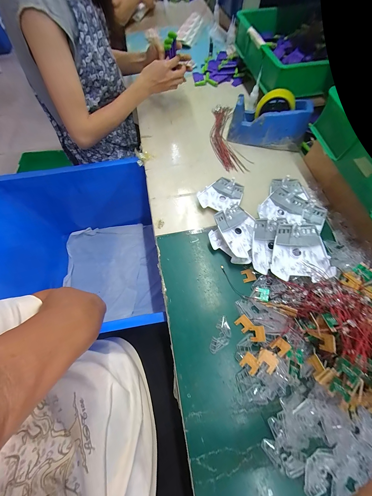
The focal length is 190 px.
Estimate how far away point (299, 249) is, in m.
0.342
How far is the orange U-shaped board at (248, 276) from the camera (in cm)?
38.4
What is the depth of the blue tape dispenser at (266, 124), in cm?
49.8
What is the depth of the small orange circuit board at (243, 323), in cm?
34.4
